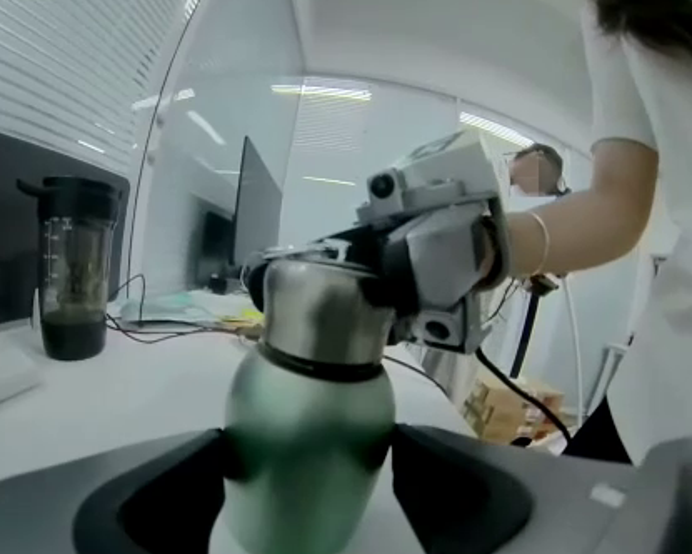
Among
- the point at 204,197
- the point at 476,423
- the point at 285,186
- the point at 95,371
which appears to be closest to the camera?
the point at 95,371

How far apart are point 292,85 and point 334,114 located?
37.3 centimetres

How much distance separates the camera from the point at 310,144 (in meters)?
1.708

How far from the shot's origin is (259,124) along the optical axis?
3.477 feet

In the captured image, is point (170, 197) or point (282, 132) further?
point (282, 132)

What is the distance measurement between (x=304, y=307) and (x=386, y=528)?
13.4 centimetres

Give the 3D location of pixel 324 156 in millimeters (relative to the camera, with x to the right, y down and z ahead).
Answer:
(-134, -860, 1719)

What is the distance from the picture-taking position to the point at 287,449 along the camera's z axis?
0.079m

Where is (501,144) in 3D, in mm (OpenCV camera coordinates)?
(1261, -1072, 1830)

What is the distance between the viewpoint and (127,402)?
0.143 m

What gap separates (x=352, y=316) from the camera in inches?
3.50

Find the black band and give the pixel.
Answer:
(324, 367)

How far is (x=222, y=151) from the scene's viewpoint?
0.775 meters

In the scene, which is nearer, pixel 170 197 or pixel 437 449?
pixel 437 449

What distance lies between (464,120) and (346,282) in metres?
2.310

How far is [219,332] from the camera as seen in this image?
36.7cm

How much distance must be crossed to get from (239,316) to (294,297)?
1.376 ft

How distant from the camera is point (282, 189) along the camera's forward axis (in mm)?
1692
